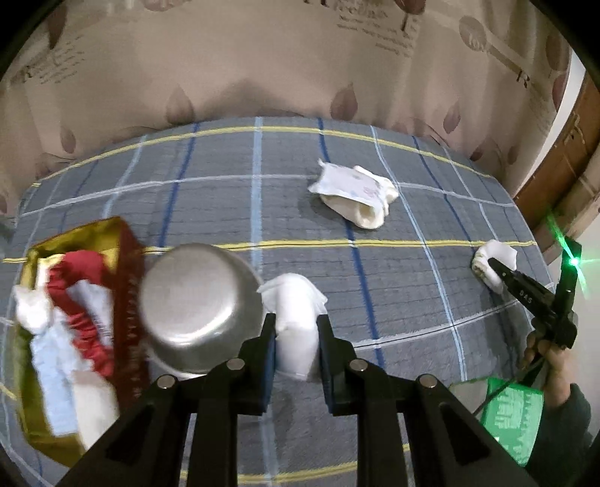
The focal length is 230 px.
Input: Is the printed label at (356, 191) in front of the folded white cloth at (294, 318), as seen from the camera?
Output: Nope.
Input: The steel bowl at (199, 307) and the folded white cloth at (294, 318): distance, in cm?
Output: About 8.1cm.
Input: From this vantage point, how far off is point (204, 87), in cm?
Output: About 26.7cm.
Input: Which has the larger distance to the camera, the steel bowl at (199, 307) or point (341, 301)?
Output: Point (341, 301).
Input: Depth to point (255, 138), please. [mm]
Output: About 319mm.
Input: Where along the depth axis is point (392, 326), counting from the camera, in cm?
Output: About 20.1cm.
